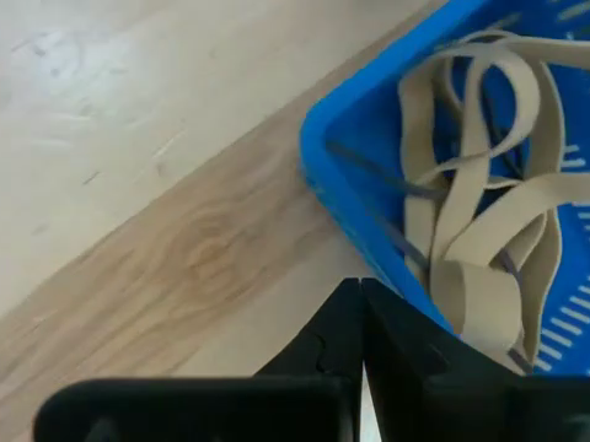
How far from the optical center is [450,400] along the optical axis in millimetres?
46

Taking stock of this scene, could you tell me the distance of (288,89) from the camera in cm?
13.5

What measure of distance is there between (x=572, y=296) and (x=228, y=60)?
167mm

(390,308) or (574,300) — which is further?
(574,300)

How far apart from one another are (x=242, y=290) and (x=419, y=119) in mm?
86

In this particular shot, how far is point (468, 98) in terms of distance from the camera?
12.4 centimetres

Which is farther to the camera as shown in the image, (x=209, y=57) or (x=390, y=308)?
(x=209, y=57)

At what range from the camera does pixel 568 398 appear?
33 millimetres

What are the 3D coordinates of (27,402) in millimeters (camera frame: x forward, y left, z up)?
(122, 78, -53)

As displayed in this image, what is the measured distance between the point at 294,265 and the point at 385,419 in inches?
2.75

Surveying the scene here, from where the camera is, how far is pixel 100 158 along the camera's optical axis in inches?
4.78

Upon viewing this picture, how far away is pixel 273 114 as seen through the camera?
0.134m

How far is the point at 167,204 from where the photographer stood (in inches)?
5.03

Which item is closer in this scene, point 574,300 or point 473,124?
point 473,124

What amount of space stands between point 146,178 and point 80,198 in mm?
19

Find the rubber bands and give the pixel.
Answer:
(486, 233)

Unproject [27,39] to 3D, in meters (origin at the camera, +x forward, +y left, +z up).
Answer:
(0.114, 0.072, 0.049)

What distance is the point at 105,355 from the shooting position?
0.126 meters
